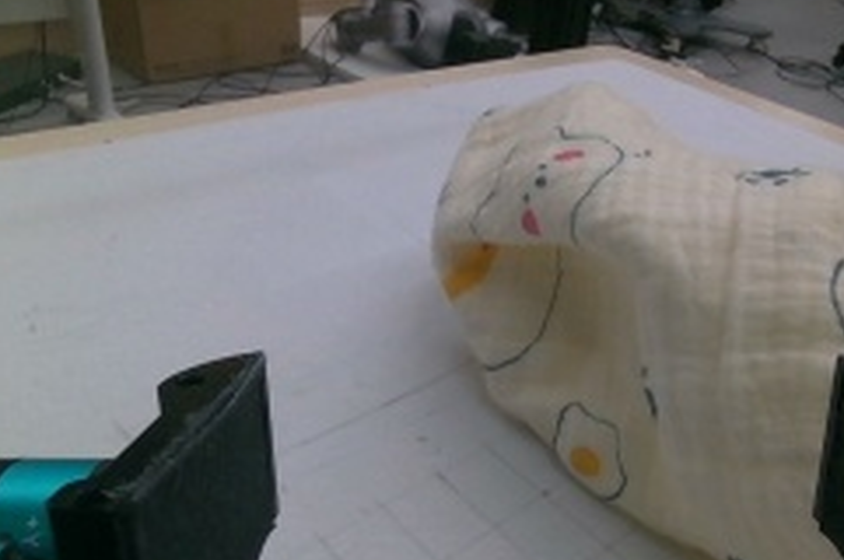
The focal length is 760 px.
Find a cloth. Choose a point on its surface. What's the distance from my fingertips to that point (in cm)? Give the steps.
Where the fingertips would meet: pixel (543, 406), depth ≈ 11.2 cm
Cloth: pixel (656, 271), depth ≈ 16.8 cm
Ahead = object depth - fingertip depth = 16.8 - 11.2 = 5.6 cm
Right of the fingertips ≈ 3.1 cm
Down from the fingertips ≈ -2.7 cm
Total distance = √(ahead² + right² + down²) = √(5.6² + 3.1² + (-2.7)²) = 6.9 cm
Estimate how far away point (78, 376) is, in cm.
23.0
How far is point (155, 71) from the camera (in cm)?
212.7
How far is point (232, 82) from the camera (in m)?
2.214
